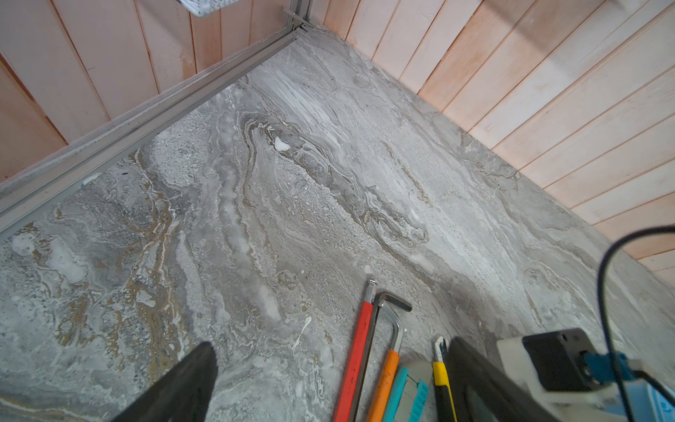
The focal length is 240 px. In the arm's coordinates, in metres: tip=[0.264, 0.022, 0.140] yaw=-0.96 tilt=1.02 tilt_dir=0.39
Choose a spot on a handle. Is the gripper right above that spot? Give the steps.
Handle: at (378, 405)
Where the gripper would land: (276, 359)
Offset right in the picture: about 0.091 m
Offset up in the picture: about -0.033 m
Picture right, in the arm's axes = (cos(yaw), sin(yaw)) = (cos(-0.96), sin(-0.96)) = (0.574, -0.819)
Picture up, in the arm's axes = (-sin(yaw), cos(yaw)) = (0.819, 0.574)
Move = offset right * picture right + offset up * picture up = 0.091 * (0.574, -0.819) + (-0.033) * (0.819, 0.574) = (0.025, -0.093) m
Goal = tip + move = (0.264, 0.022) + (0.025, -0.093) = (0.289, -0.071) m
Distance to move = sqrt(0.025^2 + (-0.093)^2) = 0.096 m
Lined up (within 0.02 m)? 0.096 >= 0.02, so no
